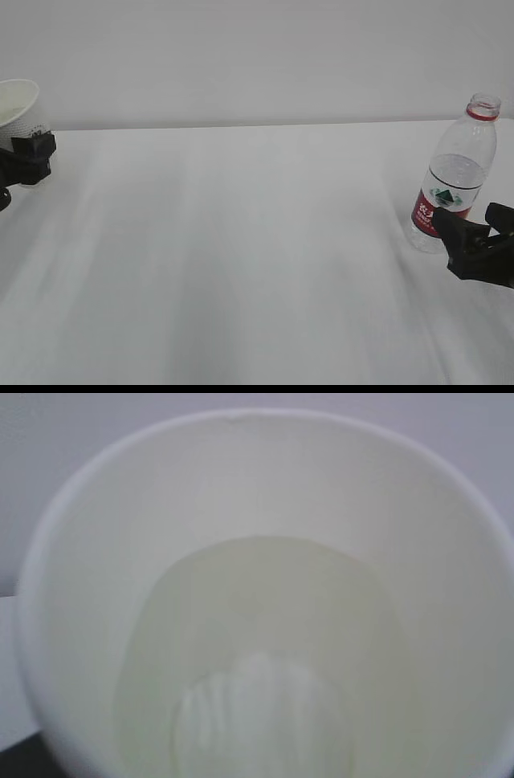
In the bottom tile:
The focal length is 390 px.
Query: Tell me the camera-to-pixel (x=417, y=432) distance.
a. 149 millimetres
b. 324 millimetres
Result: b.
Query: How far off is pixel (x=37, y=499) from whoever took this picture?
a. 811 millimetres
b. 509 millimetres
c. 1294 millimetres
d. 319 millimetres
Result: d.
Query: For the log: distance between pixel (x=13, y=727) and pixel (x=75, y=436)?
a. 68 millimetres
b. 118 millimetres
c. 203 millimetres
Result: c.
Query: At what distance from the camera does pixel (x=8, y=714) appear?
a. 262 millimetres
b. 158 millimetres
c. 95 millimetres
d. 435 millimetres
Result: a.
